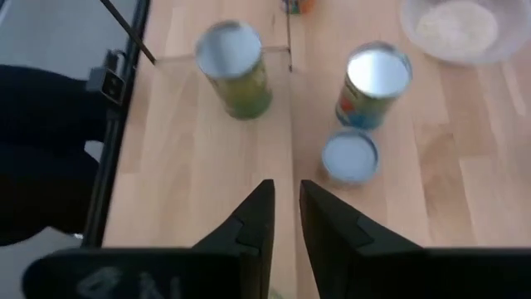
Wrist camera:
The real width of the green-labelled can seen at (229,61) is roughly 6 cm.
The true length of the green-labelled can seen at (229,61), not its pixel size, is 11 cm.
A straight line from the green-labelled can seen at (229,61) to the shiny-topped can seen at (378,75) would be 16 cm long.
